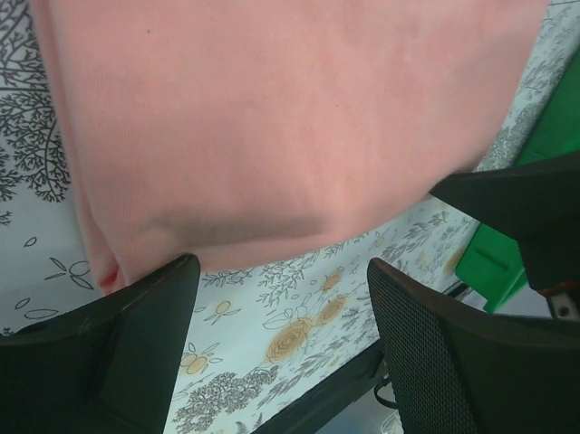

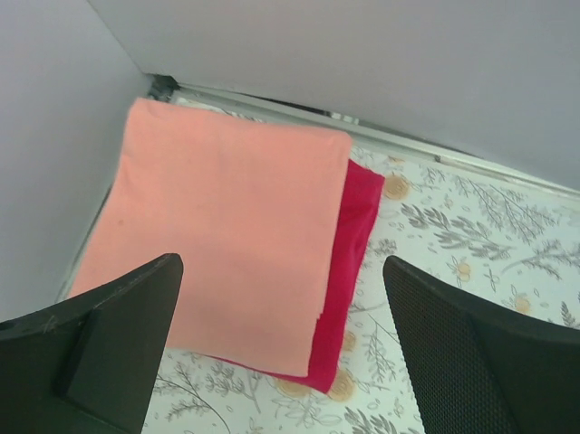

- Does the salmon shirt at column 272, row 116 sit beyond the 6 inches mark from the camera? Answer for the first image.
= no
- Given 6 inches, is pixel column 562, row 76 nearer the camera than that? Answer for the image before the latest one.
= no
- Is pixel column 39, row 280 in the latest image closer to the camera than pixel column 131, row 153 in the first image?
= no
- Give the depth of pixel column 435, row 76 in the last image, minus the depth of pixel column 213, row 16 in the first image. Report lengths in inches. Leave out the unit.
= 7.8
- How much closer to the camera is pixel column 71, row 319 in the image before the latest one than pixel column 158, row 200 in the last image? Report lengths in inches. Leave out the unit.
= 10.1
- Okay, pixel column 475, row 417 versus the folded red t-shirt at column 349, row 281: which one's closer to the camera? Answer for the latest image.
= pixel column 475, row 417
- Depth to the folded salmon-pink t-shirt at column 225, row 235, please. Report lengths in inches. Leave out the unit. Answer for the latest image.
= 12.5
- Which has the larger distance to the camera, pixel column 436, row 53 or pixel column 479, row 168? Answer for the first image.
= pixel column 479, row 168
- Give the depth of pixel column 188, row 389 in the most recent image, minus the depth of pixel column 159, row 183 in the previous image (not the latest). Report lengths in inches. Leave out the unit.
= 9.0
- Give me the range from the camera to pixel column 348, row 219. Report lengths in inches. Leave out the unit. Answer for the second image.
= 13.4
